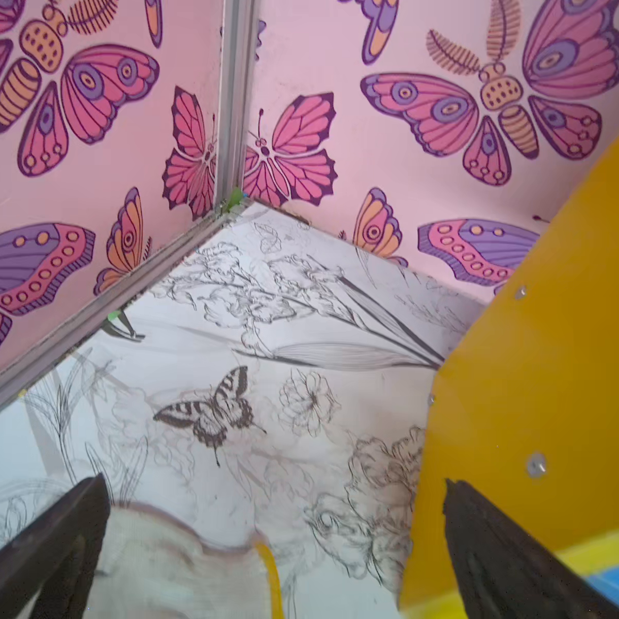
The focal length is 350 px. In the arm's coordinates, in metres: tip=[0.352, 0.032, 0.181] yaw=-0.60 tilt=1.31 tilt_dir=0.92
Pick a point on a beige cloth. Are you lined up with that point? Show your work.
Beige cloth: pixel (173, 563)
Where the gripper would land if lowered vertically: (226, 616)
Error right in the image: about -0.036 m
Error up in the image: about 0.023 m
Image right, in the arm's axes = (cos(yaw), sin(yaw)) = (cos(-0.60), sin(-0.60)) = (0.825, -0.565)
Image up, in the arm's axes = (-sin(yaw), cos(yaw)) = (0.565, 0.825)
Move = error right * image right + error up * image up = -0.036 * (0.825, -0.565) + 0.023 * (0.565, 0.825) = (-0.017, 0.039) m
New position = tip + move = (0.352, 0.032) + (-0.017, 0.039) = (0.335, 0.071) m
Length of the move = sqrt((-0.017)^2 + 0.039^2) = 0.043 m
Lined up (within 0.02 m)? 0.043 >= 0.02, so no
